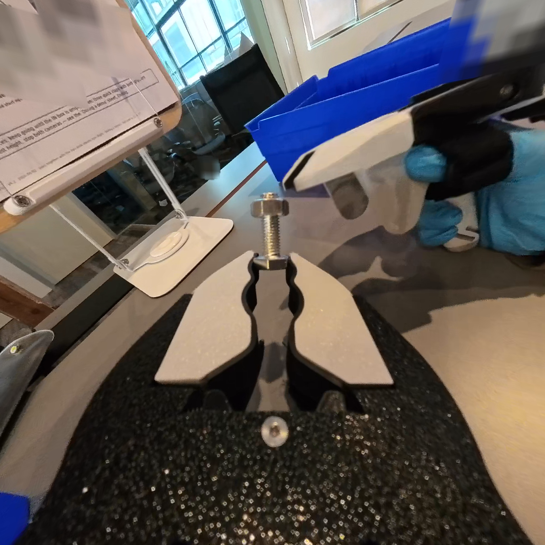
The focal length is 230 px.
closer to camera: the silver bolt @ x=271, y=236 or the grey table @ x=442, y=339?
the silver bolt
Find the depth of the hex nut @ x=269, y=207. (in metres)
0.108 metres
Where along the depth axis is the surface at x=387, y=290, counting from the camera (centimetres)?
18.2 centimetres
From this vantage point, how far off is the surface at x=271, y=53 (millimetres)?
3466 millimetres
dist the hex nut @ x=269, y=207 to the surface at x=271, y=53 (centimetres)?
470.0 centimetres
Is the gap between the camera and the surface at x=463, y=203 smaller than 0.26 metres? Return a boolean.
true
